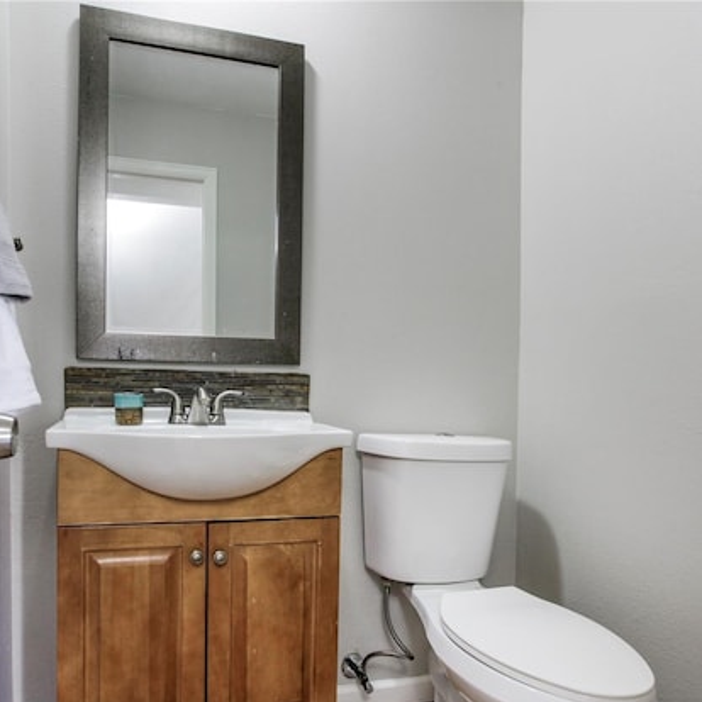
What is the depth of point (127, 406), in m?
1.38
